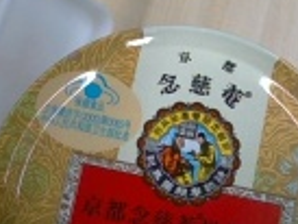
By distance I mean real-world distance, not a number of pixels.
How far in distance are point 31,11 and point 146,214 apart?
0.17 m

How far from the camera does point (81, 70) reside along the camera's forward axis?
0.08 m

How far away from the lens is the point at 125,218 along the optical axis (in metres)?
0.08

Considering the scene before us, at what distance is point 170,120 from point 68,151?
17mm

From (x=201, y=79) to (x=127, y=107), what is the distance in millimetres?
13

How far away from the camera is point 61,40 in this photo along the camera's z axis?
225 mm

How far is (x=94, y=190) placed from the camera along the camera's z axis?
0.249 ft

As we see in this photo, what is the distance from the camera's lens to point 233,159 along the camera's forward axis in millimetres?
77

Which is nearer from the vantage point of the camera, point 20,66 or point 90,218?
point 90,218

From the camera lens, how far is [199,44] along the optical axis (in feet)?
0.26

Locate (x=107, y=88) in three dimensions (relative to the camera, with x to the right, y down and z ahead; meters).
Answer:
(-0.007, -0.004, 0.078)

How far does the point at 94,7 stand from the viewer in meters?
0.23

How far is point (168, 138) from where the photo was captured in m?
0.08

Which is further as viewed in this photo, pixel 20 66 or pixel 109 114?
pixel 20 66

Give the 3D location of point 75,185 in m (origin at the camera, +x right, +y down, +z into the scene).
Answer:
(-0.012, 0.012, 0.076)

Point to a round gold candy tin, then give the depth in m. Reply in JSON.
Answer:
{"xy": [174, 207], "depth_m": 0.076}

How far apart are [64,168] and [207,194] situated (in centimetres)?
2.4
